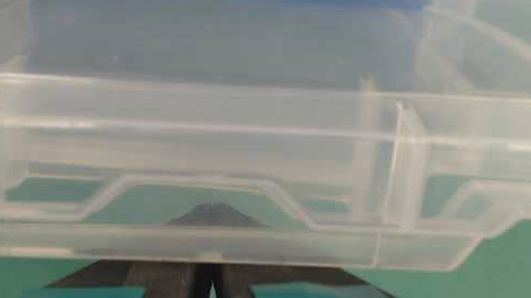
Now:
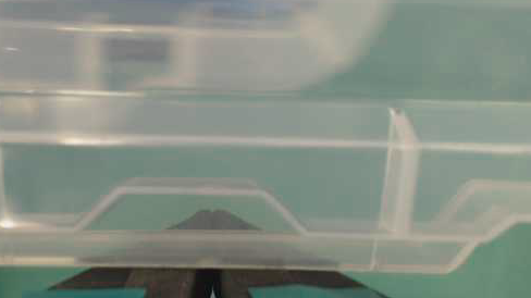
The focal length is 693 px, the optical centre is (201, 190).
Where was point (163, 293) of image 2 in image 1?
on the gripper
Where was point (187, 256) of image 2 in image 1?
moved
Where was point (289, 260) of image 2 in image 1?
moved
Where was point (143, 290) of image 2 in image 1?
on the gripper
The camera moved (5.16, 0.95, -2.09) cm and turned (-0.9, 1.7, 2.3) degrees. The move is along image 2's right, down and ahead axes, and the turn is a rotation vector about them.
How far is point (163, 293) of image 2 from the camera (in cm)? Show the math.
In image 1: it moves with the camera, so can't triangulate
Estimated depth: about 9.3 cm
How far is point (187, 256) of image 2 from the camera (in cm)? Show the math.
In image 1: it moved, so can't triangulate
Estimated depth: about 10.9 cm
